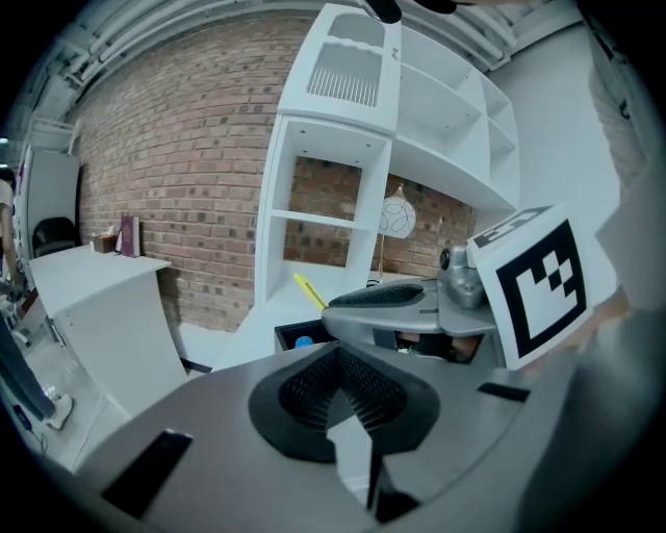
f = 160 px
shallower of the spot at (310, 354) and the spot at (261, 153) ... the spot at (310, 354)
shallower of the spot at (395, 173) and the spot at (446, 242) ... the spot at (395, 173)
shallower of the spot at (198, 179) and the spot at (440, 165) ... the spot at (440, 165)
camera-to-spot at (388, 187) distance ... 65.3 cm
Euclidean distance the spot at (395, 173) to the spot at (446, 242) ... 48.9 cm
